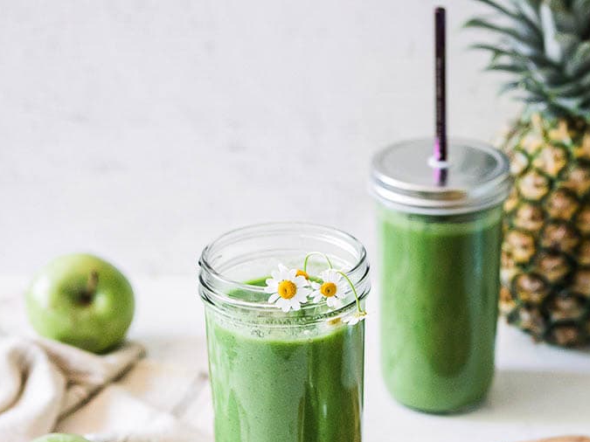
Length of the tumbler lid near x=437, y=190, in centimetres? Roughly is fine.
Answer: 9 centimetres
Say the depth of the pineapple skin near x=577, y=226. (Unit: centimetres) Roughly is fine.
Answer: 101 centimetres
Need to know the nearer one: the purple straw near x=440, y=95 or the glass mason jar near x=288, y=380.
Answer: the glass mason jar
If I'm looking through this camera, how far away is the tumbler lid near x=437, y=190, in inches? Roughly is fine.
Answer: 36 inches
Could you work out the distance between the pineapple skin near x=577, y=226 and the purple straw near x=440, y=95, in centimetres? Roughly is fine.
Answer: 14 centimetres
